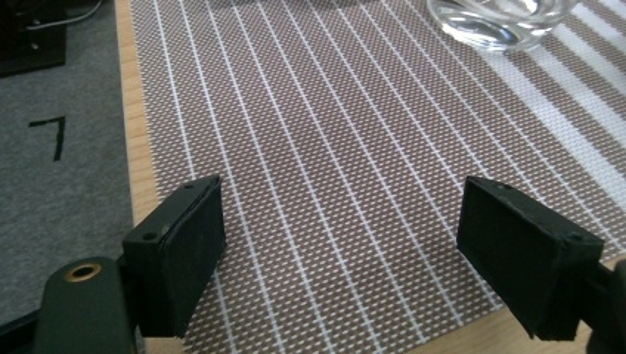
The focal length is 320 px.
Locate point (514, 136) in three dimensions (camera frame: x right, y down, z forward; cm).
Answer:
(8.2, -1.6, 12.9)

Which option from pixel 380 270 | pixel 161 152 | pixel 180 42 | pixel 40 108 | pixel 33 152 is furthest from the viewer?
pixel 40 108

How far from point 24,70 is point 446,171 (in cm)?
139.1

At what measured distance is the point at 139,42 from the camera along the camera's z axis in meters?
0.154

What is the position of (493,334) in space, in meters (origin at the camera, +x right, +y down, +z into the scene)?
(0.053, 0.046, 0.094)

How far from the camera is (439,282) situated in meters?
0.100

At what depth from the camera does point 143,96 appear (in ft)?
0.447

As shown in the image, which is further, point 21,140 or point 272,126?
point 21,140

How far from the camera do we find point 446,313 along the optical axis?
0.096m

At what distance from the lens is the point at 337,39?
157 millimetres

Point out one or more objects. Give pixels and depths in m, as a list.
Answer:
- striped brown placemat (332, 133): 0.128 m

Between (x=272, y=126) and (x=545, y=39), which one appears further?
(x=545, y=39)

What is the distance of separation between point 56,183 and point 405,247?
102.5cm

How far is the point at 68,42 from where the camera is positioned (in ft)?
3.668

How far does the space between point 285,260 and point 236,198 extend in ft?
0.093

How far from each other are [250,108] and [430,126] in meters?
0.075

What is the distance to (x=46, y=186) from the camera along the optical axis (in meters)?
0.842

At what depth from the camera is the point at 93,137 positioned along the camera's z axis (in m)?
0.918
